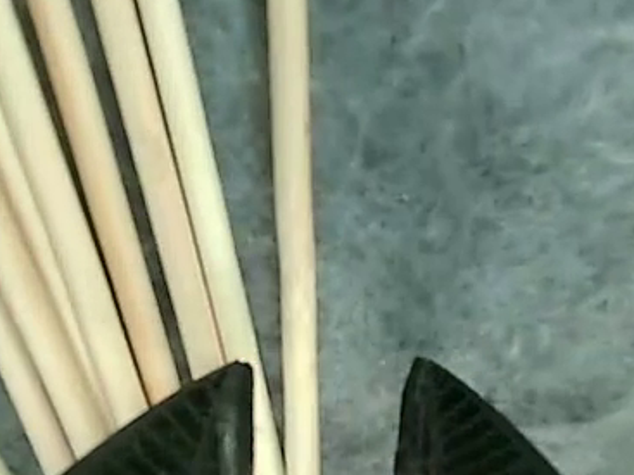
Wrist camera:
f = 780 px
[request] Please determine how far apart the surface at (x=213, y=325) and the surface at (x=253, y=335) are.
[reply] 0.7 centimeters
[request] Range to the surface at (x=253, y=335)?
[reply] 12.8 centimeters
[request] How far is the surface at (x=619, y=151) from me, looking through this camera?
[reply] 12.1 centimeters
